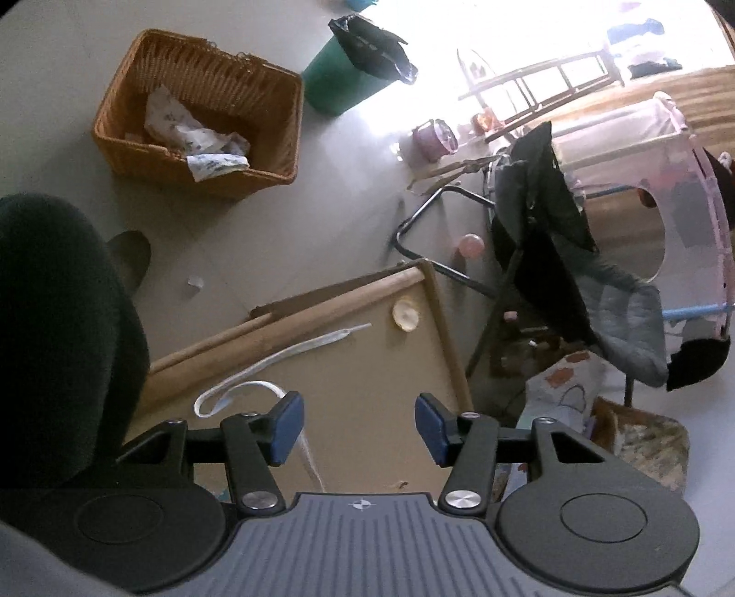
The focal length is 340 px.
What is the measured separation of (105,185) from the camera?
0.55 metres

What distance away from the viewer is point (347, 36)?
686mm

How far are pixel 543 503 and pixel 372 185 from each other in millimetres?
1097

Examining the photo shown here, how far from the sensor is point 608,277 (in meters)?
1.01

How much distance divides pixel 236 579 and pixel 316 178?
983 mm

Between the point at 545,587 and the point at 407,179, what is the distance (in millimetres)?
1261

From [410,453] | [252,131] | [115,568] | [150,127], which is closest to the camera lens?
[115,568]

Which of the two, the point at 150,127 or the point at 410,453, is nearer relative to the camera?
the point at 410,453

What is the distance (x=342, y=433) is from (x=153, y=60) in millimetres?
838

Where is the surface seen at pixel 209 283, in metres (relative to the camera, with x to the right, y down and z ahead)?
(-0.326, -0.074, 0.701)

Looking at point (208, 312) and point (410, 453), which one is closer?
point (410, 453)

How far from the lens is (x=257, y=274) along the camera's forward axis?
781mm

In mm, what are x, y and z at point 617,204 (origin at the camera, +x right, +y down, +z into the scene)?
(1894, -835, 1950)

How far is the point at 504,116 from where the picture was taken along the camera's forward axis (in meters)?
1.74

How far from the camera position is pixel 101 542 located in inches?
1.46

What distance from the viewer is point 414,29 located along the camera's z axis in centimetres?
144.1

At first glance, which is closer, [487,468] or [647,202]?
[487,468]

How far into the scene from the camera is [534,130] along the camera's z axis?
0.91 meters

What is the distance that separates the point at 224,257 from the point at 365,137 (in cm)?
65.8

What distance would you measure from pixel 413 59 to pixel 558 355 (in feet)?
5.03

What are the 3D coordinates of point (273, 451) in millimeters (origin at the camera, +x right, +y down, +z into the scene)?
(-24, 37, 89)

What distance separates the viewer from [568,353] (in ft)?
3.92

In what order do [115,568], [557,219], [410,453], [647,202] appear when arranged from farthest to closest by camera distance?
[647,202] → [557,219] → [410,453] → [115,568]
